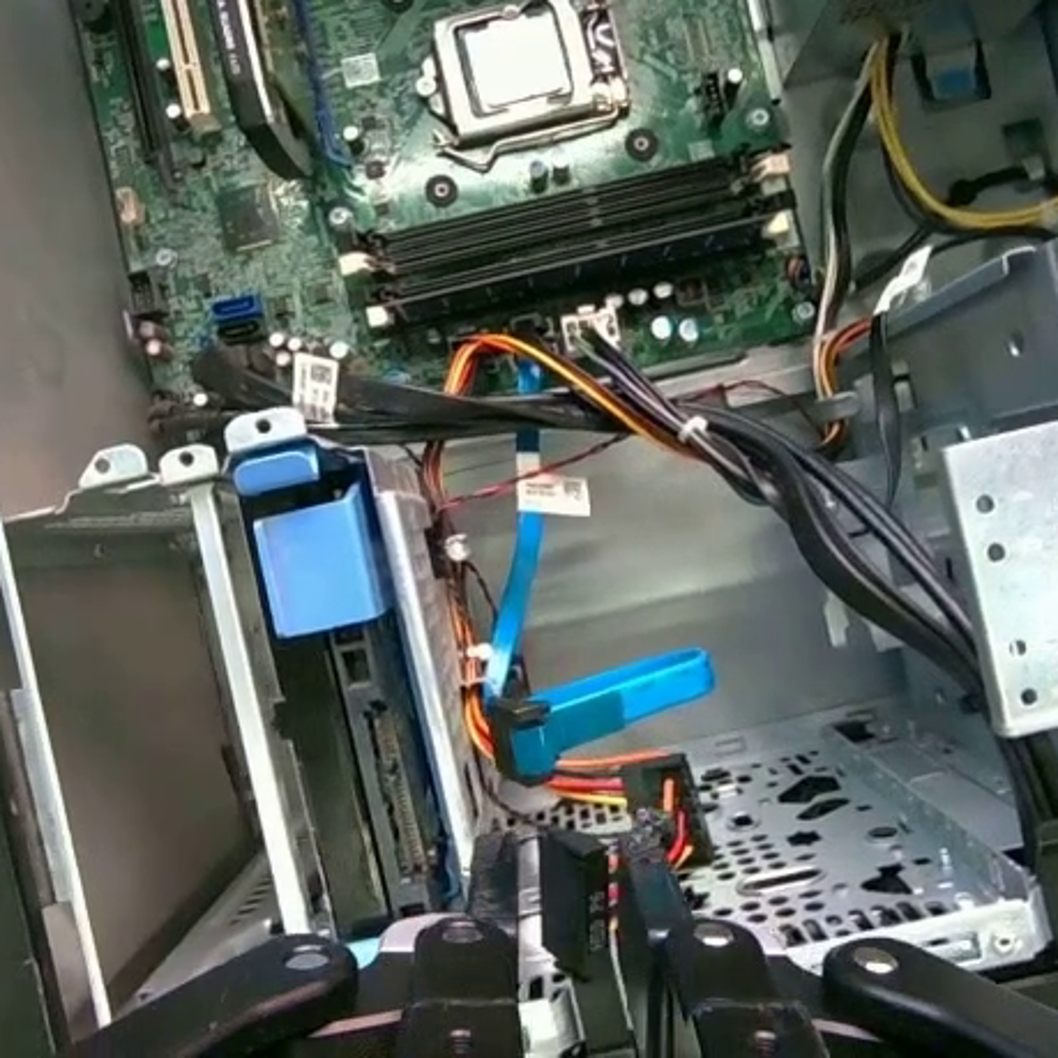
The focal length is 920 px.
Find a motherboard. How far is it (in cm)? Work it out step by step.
Position in the image: (381, 157)
Edges: (111, 174), (784, 143)
Size in the image = sqrt((784 - 111)^2 + (174 - 143)^2) = 674 px
Actual size: about 24.6 cm
Depth = focal length * actual size / size in the image = 920 * 24.6 / 674 = 33.6 cm
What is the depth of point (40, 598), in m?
0.240
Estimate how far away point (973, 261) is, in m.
0.326
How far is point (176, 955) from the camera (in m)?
0.225
